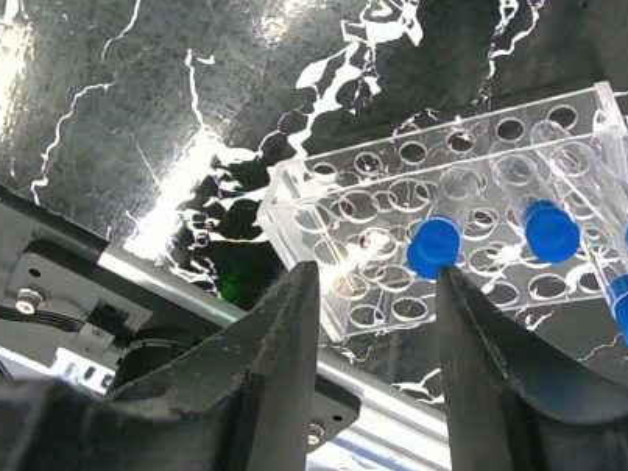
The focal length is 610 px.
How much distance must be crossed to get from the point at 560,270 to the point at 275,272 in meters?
0.14

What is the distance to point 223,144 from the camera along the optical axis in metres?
0.26

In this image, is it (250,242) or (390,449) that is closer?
(250,242)

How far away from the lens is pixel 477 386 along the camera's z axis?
82 millimetres

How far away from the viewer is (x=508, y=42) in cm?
20.2

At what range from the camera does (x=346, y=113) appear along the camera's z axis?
235mm

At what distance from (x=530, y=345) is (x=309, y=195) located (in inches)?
6.86

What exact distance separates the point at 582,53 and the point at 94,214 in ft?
0.75

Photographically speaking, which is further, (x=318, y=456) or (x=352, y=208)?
(x=318, y=456)

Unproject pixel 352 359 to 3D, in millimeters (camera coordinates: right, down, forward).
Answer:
(22, 67, 340)

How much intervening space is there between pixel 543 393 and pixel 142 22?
0.21 meters

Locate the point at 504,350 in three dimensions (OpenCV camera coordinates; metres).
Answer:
(0.027, 0.017, 0.087)

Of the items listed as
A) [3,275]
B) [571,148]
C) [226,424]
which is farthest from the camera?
[3,275]

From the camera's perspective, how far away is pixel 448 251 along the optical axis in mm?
159

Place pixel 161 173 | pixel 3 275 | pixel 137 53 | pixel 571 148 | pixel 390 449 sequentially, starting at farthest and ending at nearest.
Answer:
pixel 390 449, pixel 3 275, pixel 161 173, pixel 137 53, pixel 571 148

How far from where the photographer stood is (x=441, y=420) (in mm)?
364

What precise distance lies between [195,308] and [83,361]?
0.10 metres

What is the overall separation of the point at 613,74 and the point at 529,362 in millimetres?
159

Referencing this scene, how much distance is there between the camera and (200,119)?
25.1 centimetres

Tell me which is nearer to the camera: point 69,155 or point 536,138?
point 536,138

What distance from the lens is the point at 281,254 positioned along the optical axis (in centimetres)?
26.2

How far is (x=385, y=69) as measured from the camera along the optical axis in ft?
0.72

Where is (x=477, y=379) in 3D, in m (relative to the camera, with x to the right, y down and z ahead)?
(0.022, 0.020, 0.082)
